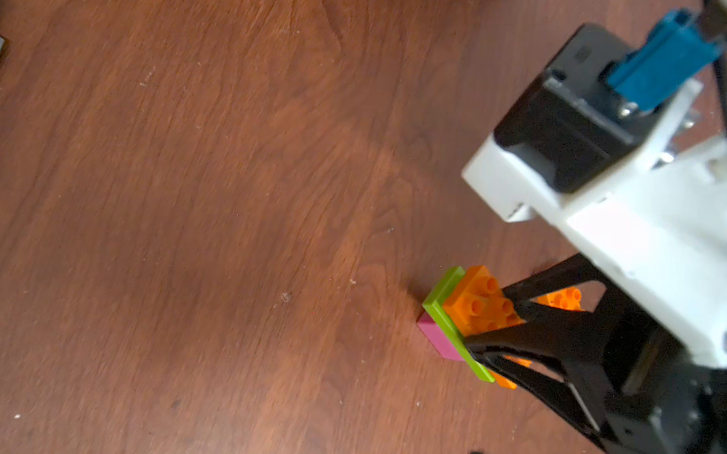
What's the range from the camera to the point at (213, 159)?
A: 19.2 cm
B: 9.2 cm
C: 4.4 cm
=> A
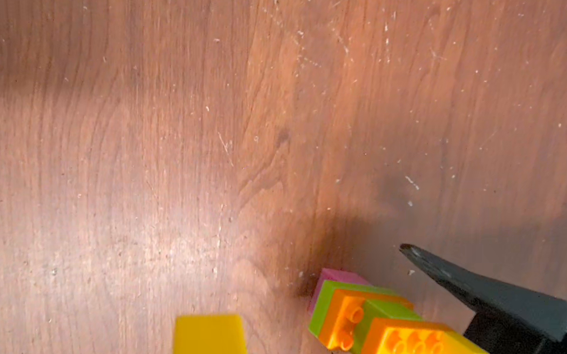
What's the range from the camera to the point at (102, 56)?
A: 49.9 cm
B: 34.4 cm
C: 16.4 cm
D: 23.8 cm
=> C
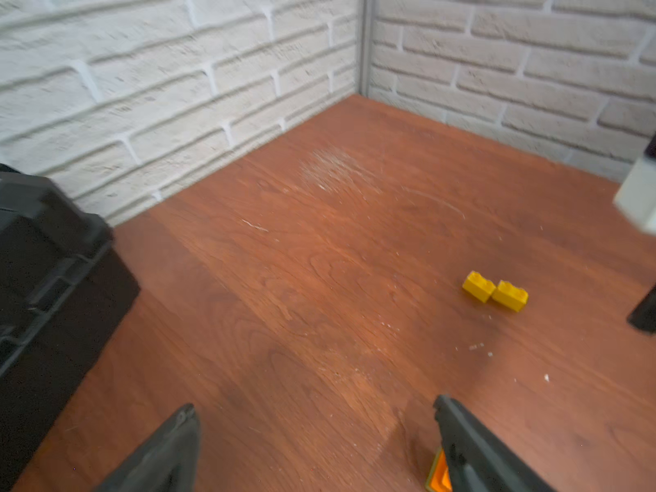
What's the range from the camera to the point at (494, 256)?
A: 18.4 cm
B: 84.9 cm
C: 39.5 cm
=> C
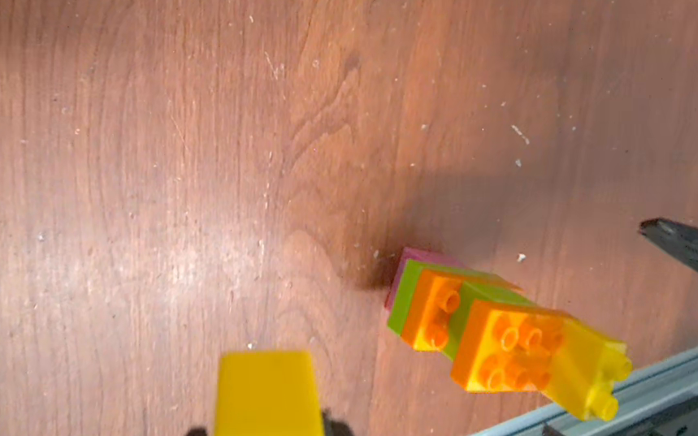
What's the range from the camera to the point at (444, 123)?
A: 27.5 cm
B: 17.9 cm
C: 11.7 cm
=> A
